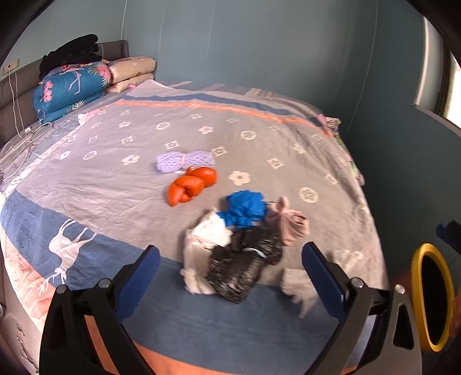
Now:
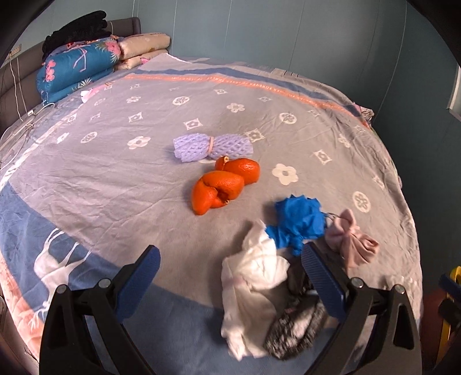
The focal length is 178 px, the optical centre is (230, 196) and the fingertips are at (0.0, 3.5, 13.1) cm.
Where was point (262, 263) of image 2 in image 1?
[211, 231]
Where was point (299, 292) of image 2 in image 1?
[237, 250]
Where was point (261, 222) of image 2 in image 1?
[215, 209]
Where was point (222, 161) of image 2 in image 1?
[189, 170]
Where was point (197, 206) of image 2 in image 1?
[171, 200]
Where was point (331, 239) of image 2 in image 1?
[270, 219]
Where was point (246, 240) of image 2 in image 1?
[202, 219]
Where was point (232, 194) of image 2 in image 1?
[195, 191]
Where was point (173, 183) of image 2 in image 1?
[156, 187]
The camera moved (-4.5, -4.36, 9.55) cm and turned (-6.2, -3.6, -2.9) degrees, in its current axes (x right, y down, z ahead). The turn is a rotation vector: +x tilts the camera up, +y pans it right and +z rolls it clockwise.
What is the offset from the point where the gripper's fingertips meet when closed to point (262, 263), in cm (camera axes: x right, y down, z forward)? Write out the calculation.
In image 1: (211, 231)
Lens distortion: too large to triangulate
Depth ≈ 16.2 cm
Right of the camera ≈ 3.1 cm
Down from the camera ≈ 6.6 cm
Offset = (right, down, depth) - fingertips = (3.1, 6.6, 16.2) - (0.0, 3.5, 13.1) = (3.1, 3.1, 3.1) cm
Is that point where the fingertips would close? no
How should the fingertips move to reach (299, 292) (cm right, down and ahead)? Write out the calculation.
In image 1: (237, 250)
Lens distortion: too large to triangulate
Depth ≈ 14.1 cm
Right of the camera ≈ 6.5 cm
Down from the camera ≈ 9.1 cm
Offset = (right, down, depth) - fingertips = (6.5, 9.1, 14.1) - (0.0, 3.5, 13.1) = (6.5, 5.6, 1.0) cm
Is that point where the fingertips would close? no
